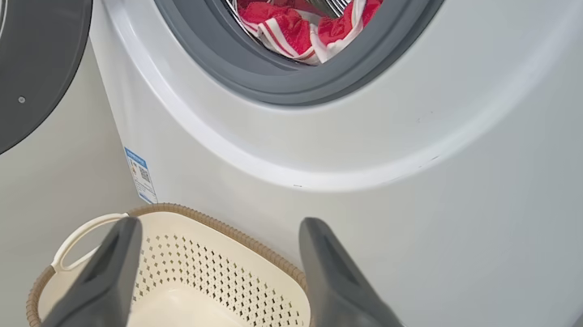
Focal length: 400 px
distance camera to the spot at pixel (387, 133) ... 31 cm.
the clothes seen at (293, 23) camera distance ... 42 cm.
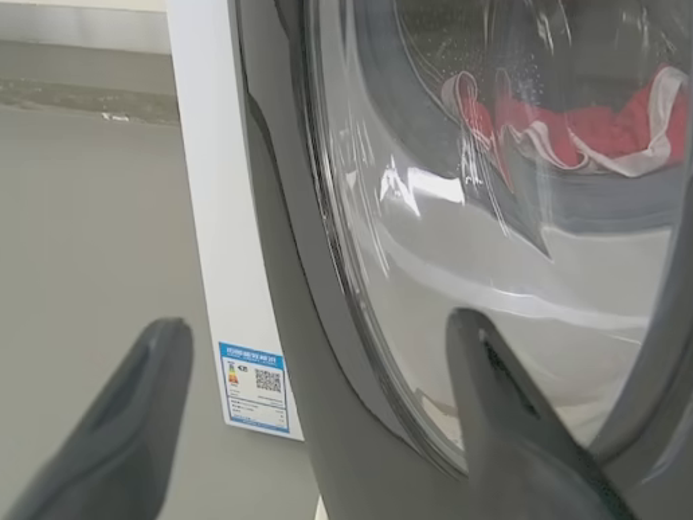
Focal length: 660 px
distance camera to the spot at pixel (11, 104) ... 127 cm.
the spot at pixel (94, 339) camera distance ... 79 cm.
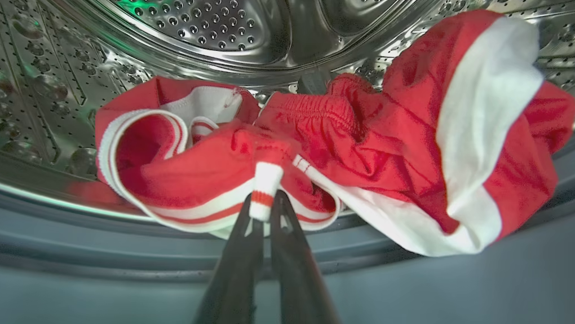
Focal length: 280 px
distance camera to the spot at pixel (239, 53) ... 37 cm.
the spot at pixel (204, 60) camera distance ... 37 cm.
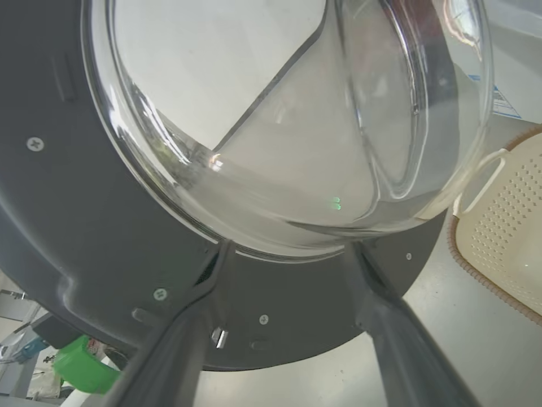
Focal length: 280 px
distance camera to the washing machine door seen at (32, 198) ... 13 cm.
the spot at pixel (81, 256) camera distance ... 14 cm.
